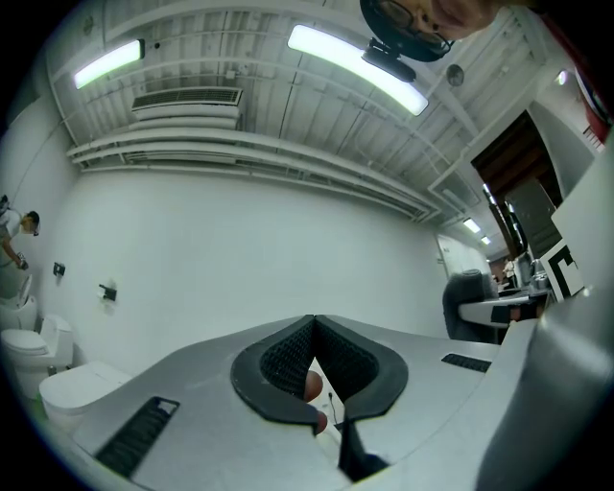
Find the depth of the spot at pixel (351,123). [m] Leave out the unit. 1.27
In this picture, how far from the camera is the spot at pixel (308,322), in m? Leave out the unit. 0.09
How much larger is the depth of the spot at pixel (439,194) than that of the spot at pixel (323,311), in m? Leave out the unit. 0.57
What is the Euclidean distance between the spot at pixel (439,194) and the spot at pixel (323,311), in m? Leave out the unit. 2.41
